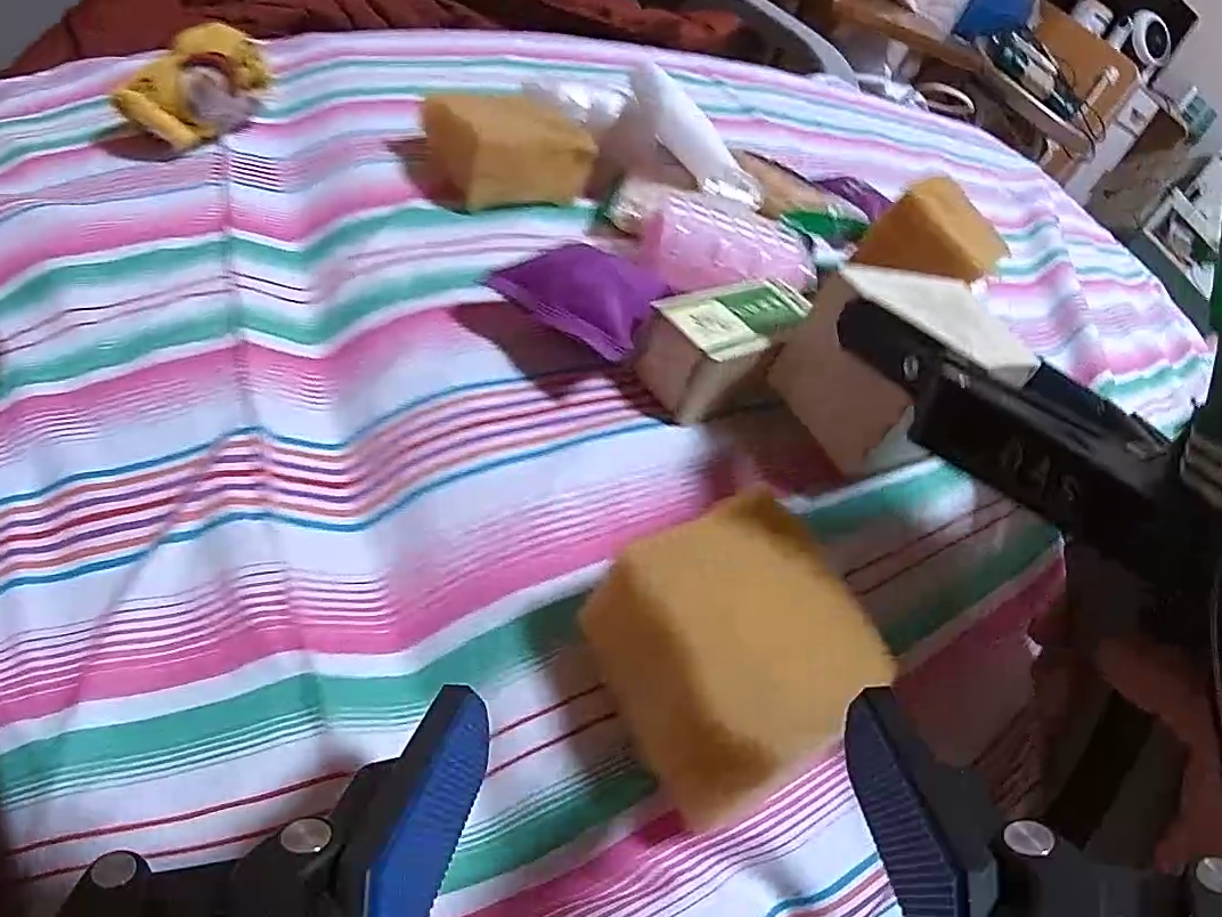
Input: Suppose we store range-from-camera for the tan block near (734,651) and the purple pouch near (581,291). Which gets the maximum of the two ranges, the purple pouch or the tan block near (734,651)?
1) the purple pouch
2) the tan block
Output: 1)
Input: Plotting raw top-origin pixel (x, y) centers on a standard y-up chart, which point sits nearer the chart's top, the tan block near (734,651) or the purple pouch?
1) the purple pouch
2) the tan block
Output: 2)
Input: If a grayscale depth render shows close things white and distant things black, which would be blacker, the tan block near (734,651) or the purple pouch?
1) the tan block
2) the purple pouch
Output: 2)
